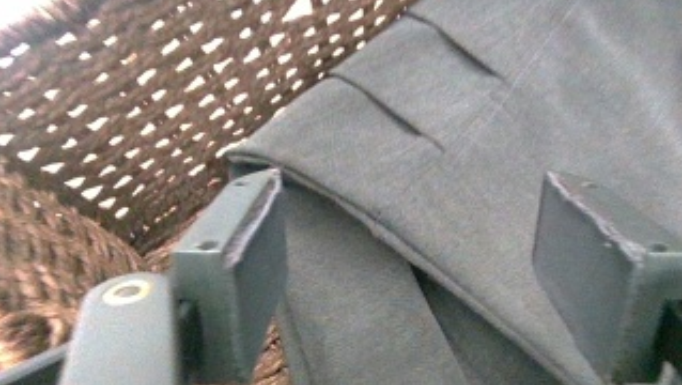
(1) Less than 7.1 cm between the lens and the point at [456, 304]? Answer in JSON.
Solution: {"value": false}
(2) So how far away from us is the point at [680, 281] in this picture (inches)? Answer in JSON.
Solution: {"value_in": 2.5}
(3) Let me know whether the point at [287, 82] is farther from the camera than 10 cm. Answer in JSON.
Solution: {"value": true}
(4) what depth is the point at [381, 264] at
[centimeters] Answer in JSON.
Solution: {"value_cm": 18.3}
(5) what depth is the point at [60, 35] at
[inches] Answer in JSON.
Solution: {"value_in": 6.2}
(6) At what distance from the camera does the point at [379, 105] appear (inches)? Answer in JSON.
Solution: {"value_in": 8.1}
